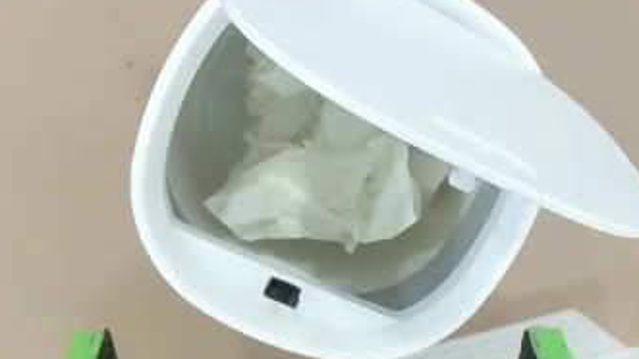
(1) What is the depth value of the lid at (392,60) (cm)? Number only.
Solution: 12.9
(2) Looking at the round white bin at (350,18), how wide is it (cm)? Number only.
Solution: 13.4
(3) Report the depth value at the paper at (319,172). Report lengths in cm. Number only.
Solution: 27.6
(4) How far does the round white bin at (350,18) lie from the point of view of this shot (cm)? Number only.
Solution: 13.8
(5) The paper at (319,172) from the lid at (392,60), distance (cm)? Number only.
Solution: 15.0
